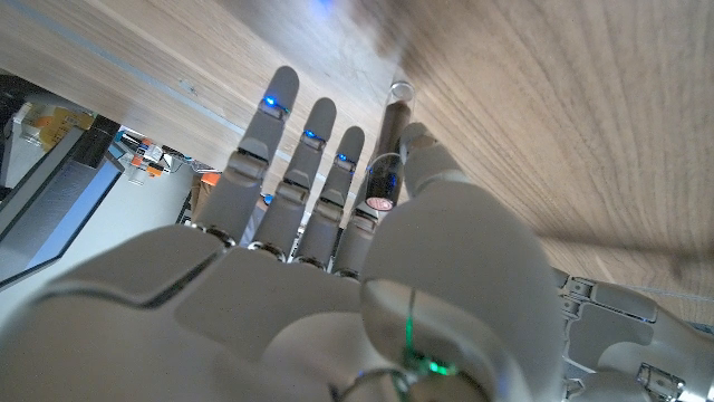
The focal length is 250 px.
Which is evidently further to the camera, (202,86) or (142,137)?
(142,137)

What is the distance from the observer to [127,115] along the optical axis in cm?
37.4

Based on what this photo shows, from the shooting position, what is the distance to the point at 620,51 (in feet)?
0.344

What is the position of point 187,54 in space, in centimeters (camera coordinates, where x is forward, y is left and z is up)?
(19.5, 13.0, 11.1)

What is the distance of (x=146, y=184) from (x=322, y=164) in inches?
86.39

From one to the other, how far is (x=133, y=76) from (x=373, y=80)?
0.264 metres

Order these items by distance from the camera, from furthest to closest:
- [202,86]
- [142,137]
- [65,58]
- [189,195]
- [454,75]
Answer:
[189,195] → [142,137] → [65,58] → [202,86] → [454,75]

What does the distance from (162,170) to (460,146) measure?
1.929m

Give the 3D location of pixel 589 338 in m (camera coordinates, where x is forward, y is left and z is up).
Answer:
(0.252, -0.242, -0.124)

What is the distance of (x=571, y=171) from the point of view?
0.182 m

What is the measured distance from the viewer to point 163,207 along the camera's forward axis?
1946mm

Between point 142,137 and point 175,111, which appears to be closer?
point 175,111

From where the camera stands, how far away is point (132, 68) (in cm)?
24.3

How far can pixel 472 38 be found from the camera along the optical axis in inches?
4.66

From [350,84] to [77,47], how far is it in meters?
0.280

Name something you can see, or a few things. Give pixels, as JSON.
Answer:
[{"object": "lipstick", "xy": [389, 141]}]

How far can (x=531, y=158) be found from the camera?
182 millimetres

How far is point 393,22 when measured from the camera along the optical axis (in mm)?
123
